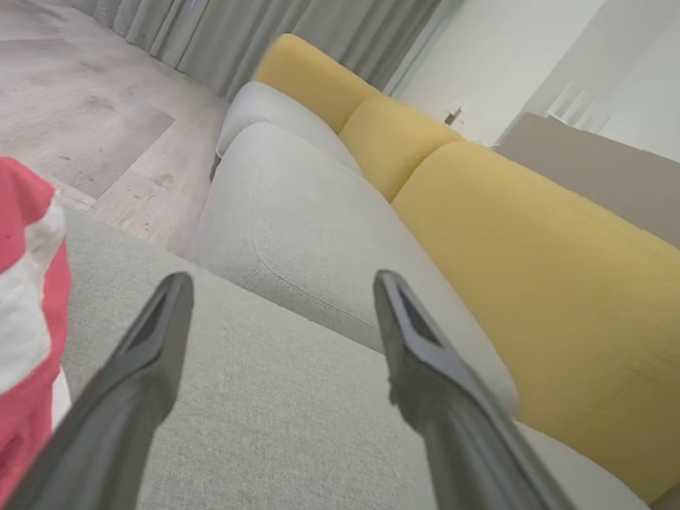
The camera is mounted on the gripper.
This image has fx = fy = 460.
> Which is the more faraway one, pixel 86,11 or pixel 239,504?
pixel 86,11
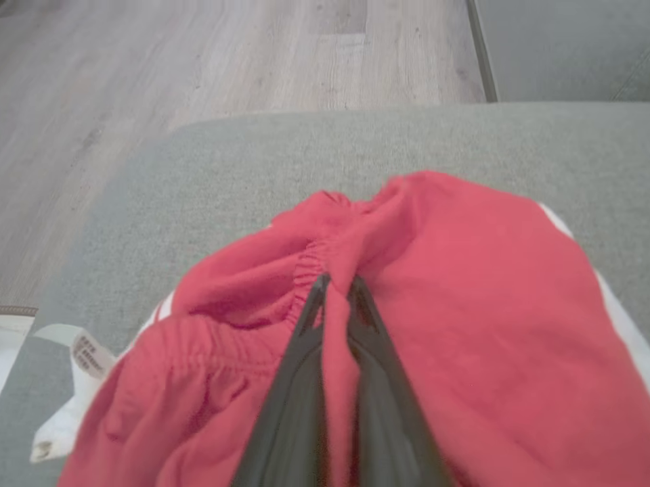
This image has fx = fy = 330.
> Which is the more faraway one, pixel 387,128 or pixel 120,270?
pixel 387,128
